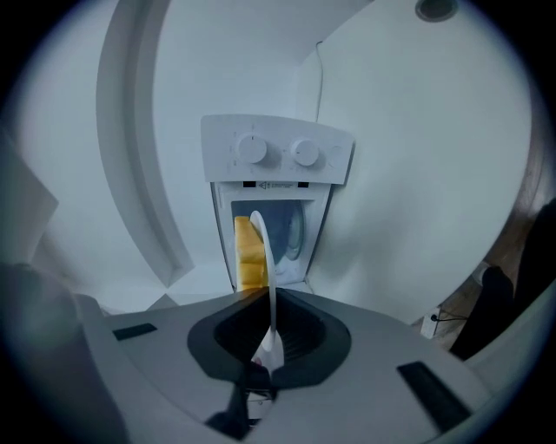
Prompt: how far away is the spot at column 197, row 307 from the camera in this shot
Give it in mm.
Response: It's 62 mm away.

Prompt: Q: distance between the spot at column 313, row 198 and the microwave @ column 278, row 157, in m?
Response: Estimated: 0.126 m.

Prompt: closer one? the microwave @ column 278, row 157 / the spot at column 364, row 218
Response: The microwave @ column 278, row 157 is nearer the lens.

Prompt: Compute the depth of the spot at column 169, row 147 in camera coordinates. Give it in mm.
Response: The camera is 388 mm from the spot at column 169, row 147.

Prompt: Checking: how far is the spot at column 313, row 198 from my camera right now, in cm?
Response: The camera is 27.4 cm from the spot at column 313, row 198.

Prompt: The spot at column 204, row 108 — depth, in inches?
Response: That's 13.7 in.

